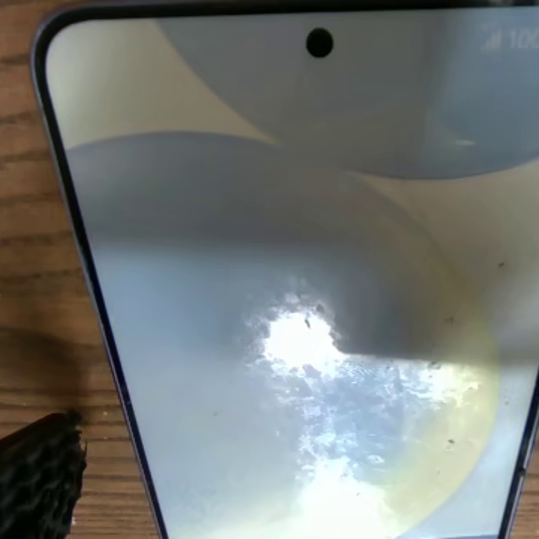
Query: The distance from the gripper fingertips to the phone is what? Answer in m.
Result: 0.038
